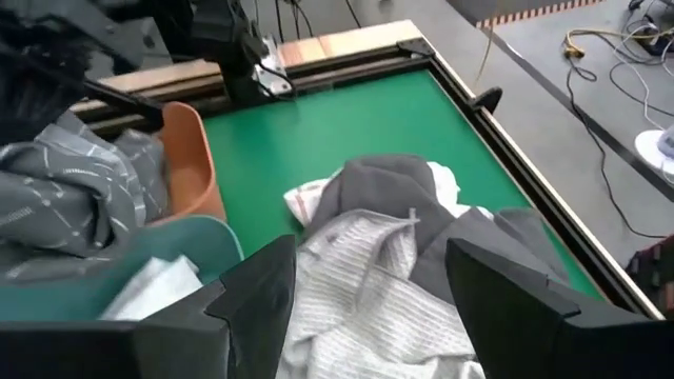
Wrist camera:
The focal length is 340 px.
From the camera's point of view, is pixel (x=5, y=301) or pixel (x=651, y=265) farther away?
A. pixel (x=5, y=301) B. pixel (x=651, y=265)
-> B
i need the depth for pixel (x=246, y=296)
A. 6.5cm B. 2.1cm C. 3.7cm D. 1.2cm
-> A
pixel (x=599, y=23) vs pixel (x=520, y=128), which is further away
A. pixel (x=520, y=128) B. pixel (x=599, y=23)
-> B
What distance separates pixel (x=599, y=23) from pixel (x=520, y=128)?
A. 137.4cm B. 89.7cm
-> A
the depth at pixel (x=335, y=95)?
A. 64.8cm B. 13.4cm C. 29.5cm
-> A
